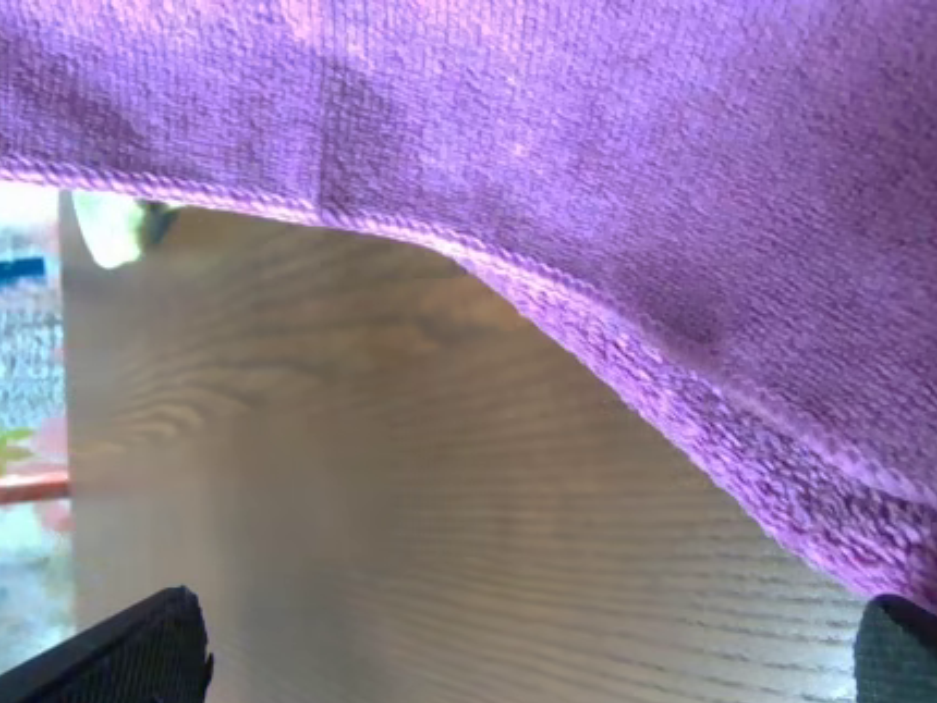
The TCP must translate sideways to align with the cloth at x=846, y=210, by 0.05 metres to the right.
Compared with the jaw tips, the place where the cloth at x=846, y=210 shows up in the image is higher.
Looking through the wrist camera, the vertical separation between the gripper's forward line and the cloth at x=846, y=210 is 0.05 metres up.
